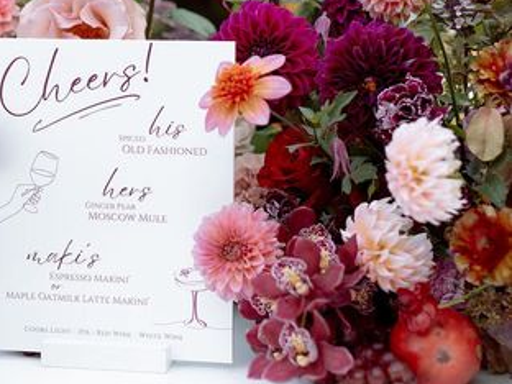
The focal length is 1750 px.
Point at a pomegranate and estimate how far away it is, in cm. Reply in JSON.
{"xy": [435, 345], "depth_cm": 135.1}
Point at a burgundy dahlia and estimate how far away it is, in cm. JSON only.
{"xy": [374, 69], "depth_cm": 137.6}
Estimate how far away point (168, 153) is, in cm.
142.8
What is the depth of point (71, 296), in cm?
145.1
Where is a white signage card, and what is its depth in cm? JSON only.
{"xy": [104, 194], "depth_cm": 144.3}
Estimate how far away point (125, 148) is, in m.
1.437
